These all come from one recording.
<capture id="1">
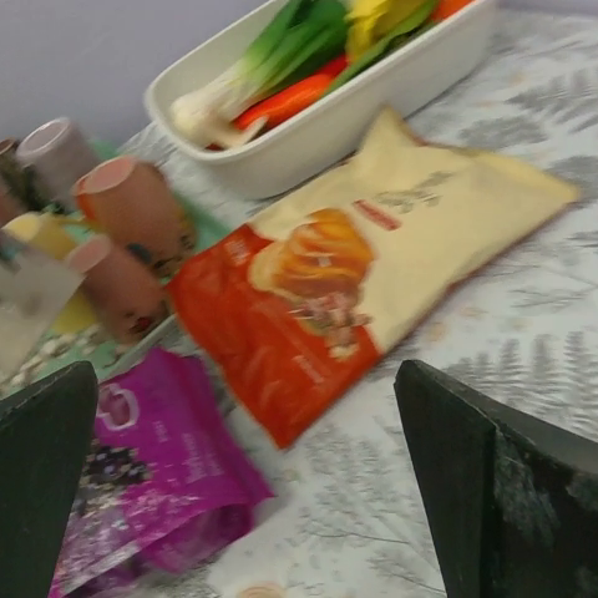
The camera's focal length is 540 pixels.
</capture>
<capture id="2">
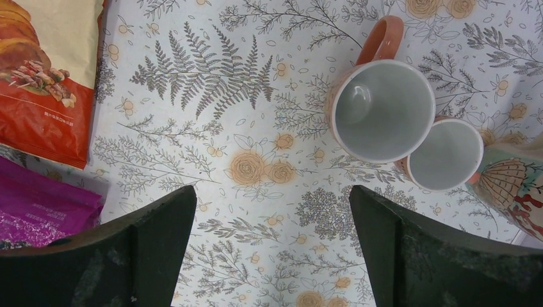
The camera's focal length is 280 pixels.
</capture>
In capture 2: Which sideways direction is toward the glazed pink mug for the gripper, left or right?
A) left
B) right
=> B) right
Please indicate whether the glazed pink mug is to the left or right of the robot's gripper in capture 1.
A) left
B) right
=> A) left
